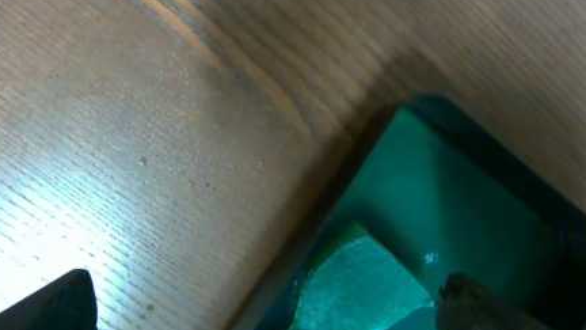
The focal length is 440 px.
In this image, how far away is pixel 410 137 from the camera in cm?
28.9

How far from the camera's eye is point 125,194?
0.816 ft

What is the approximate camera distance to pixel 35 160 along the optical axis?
0.234 meters

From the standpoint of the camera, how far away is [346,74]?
27.6 cm

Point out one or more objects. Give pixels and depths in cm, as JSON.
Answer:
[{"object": "green tray", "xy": [468, 188], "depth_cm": 30.5}]

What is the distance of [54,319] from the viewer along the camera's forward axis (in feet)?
0.253

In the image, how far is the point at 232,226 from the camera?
26.7 cm

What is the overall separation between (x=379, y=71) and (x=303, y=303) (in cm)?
14.9

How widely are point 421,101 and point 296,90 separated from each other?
76 millimetres

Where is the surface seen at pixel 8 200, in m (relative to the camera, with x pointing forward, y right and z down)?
(0.232, -0.156, 0.019)

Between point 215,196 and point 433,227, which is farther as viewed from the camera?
point 433,227

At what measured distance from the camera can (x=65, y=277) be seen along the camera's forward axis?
0.085 metres

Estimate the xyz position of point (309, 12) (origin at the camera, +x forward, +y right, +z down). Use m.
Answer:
(0.266, 0.010, -0.093)

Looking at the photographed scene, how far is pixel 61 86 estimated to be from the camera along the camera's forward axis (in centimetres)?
23.3

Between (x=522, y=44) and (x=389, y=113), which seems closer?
(x=389, y=113)

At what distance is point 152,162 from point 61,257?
0.240 feet

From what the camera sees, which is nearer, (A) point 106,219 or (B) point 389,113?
(A) point 106,219

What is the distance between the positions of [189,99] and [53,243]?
111mm
